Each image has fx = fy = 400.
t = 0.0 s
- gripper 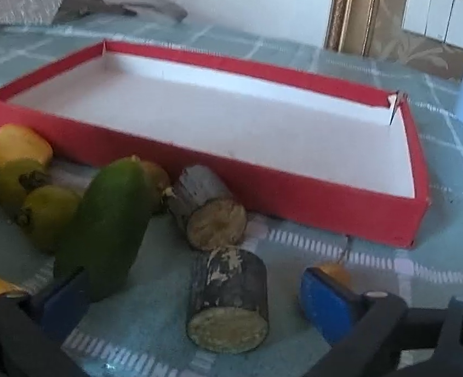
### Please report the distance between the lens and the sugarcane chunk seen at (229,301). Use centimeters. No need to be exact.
In camera coordinates, the sugarcane chunk seen at (229,301) has a depth of 15 cm.

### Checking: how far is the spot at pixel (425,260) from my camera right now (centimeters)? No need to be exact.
Along the camera's viewing axis, the spot at pixel (425,260) is 23 cm out.

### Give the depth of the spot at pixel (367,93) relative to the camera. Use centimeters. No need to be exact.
The depth at the spot at pixel (367,93) is 37 cm.

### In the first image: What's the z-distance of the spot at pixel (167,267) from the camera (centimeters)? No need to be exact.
The camera's distance to the spot at pixel (167,267) comes out to 20 cm.

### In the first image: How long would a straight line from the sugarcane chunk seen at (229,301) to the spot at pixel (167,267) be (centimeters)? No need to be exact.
The Euclidean distance from the sugarcane chunk seen at (229,301) to the spot at pixel (167,267) measures 6 cm.

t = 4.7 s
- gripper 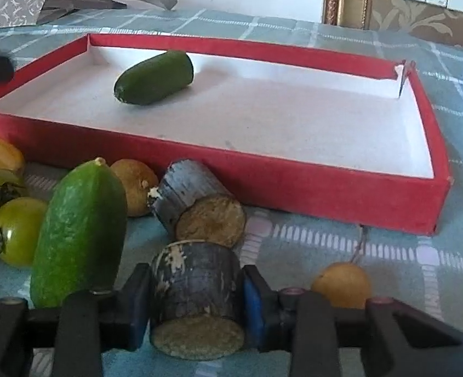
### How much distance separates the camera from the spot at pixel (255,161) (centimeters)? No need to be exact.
The spot at pixel (255,161) sits 20 cm from the camera.

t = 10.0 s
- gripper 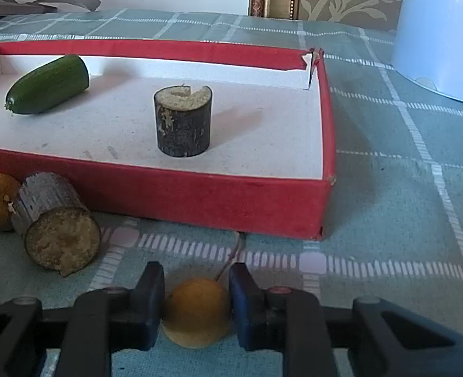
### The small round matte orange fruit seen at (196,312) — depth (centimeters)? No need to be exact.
In this image, the depth of the small round matte orange fruit seen at (196,312) is roughly 14 cm.

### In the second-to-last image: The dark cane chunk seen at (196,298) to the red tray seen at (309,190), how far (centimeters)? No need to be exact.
The vector from the dark cane chunk seen at (196,298) to the red tray seen at (309,190) has a length of 10 cm.

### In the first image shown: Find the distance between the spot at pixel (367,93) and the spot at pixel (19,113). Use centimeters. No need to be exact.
The Euclidean distance from the spot at pixel (367,93) to the spot at pixel (19,113) measures 31 cm.

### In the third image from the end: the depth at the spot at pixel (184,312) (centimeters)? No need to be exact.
Seen from the camera, the spot at pixel (184,312) lies at a depth of 18 cm.

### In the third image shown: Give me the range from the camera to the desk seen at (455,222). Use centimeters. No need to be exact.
The camera's distance to the desk seen at (455,222) comes out to 22 cm.

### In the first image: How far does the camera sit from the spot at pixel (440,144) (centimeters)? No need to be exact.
The spot at pixel (440,144) appears at a camera distance of 38 cm.

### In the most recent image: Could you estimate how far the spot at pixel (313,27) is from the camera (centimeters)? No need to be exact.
The depth of the spot at pixel (313,27) is 55 cm.

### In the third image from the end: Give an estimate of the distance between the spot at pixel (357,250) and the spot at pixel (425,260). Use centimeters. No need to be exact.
From the spot at pixel (357,250) to the spot at pixel (425,260) it is 5 cm.

